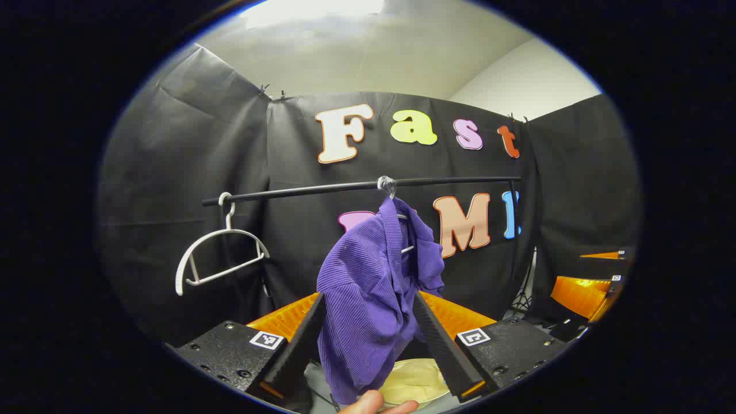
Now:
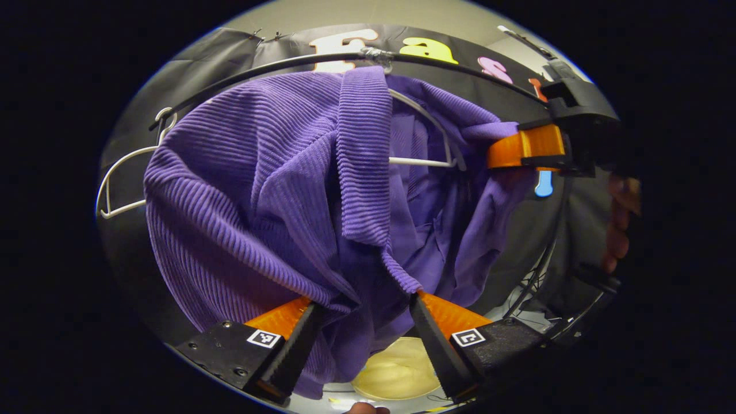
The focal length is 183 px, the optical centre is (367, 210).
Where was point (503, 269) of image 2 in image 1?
[487, 299]
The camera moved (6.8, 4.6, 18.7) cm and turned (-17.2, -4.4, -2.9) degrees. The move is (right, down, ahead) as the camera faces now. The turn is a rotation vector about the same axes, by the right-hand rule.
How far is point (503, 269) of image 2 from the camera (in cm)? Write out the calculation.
In image 1: (487, 299)
Lens distortion: too large to triangulate
Depth ≈ 60.7 cm
